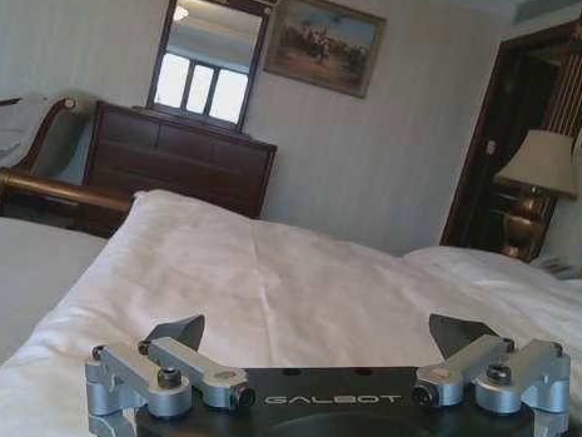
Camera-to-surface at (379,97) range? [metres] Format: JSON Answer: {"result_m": 3.80}
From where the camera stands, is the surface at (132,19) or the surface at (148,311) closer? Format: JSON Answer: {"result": "surface at (148,311)"}
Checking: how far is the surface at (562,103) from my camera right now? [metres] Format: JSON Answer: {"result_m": 2.96}
